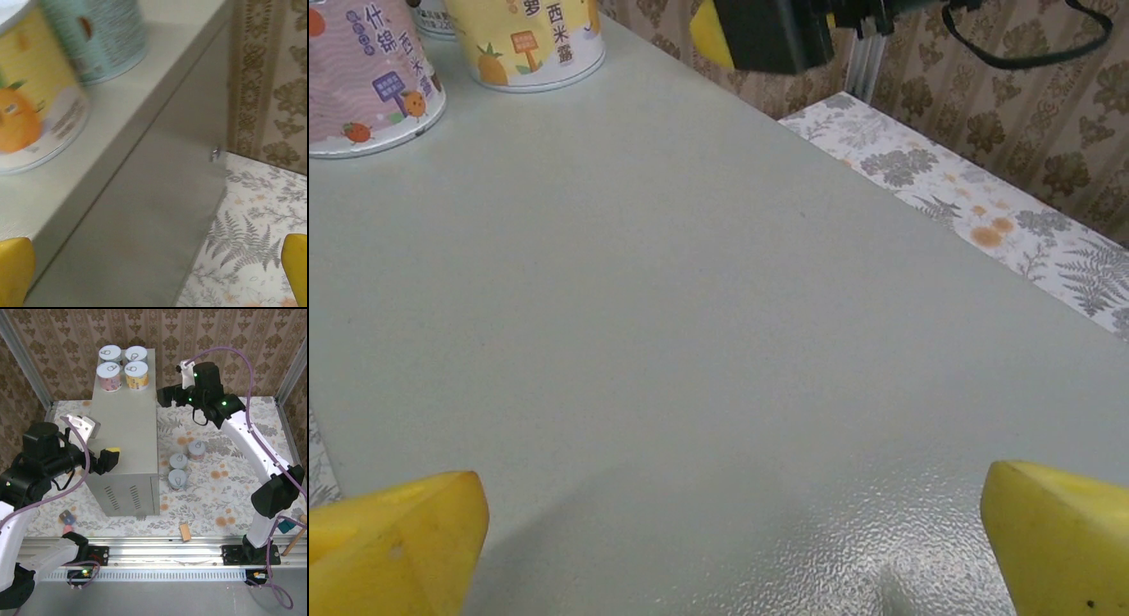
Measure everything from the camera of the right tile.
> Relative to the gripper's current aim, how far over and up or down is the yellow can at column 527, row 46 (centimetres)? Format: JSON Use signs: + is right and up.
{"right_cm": -10, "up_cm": 8}
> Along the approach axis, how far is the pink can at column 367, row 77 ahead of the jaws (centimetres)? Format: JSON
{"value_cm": 16}
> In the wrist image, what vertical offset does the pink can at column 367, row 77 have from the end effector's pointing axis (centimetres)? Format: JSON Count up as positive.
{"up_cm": 7}
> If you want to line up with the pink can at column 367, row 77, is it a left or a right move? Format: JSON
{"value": "left"}
